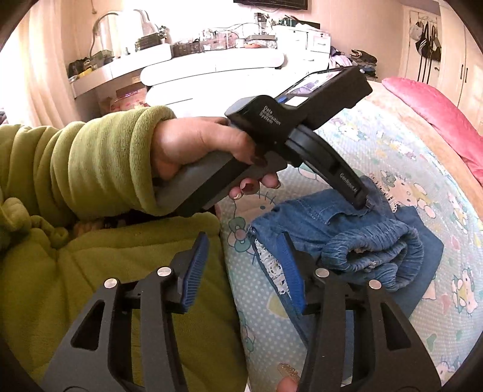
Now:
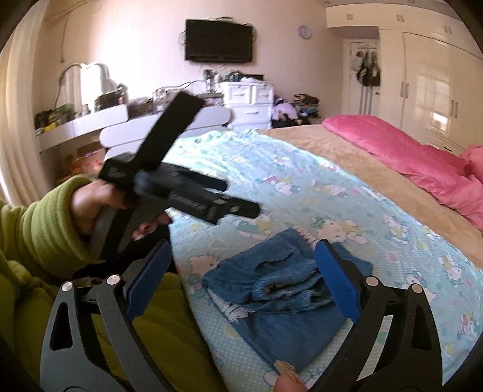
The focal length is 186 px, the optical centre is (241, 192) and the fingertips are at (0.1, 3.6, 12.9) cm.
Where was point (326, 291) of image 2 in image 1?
[403, 268]
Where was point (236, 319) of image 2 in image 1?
[288, 292]
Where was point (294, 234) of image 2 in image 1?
[371, 184]
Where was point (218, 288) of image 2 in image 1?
[272, 243]
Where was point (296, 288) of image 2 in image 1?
[379, 258]
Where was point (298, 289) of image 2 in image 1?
[381, 261]
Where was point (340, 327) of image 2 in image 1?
[407, 316]
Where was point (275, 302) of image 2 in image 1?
[352, 276]
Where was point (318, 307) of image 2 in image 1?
[399, 289]
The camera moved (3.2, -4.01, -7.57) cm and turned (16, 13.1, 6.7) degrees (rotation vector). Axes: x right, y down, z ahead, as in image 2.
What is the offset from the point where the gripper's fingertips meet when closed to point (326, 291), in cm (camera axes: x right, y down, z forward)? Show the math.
Match in image 1: (403, 268)
Lens distortion: too large to triangulate
Estimated depth ~ 22.3 cm
Right of the camera ~ 12.3 cm
Down from the camera ~ 14.5 cm
From the fingertips = (right, down, depth) - fingertips = (12.3, 14.5, 22.3) - (0.1, 3.6, 12.9) = (12.2, 10.9, 9.4) cm
Would closing now pinch that exact spot? no
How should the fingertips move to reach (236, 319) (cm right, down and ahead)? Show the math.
Match in image 1: (288, 292)
Lens distortion: too large to triangulate
Estimated depth ~ 19.8 cm
Right of the camera ~ -0.7 cm
Down from the camera ~ 16.4 cm
From the fingertips = (right, down, depth) - fingertips = (-0.7, 16.4, 19.8) - (0.1, 3.6, 12.9) = (-0.8, 12.8, 6.9) cm
Would closing now pinch that exact spot? no
